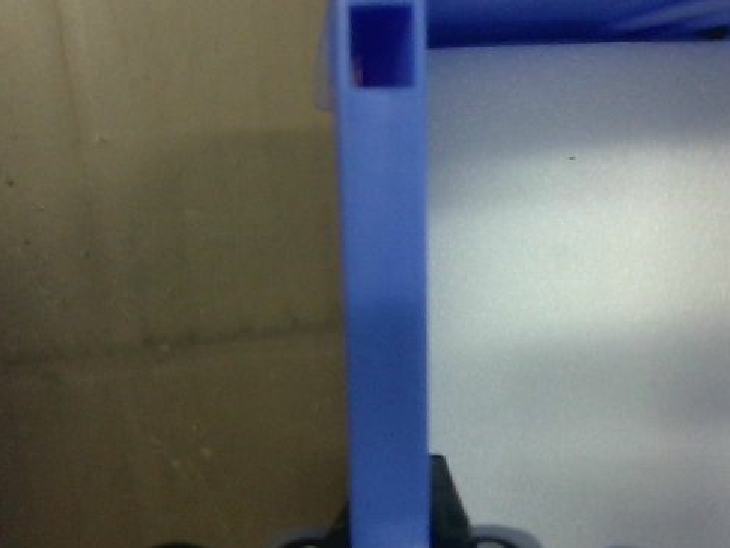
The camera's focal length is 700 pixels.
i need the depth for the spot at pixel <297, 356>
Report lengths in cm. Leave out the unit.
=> 30.1
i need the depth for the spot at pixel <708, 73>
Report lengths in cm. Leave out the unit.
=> 19.1
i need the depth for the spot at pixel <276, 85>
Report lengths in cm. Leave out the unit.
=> 27.6
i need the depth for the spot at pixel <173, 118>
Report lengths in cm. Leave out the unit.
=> 27.5
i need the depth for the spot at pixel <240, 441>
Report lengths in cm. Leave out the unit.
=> 30.7
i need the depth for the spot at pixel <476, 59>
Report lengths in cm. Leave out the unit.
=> 18.6
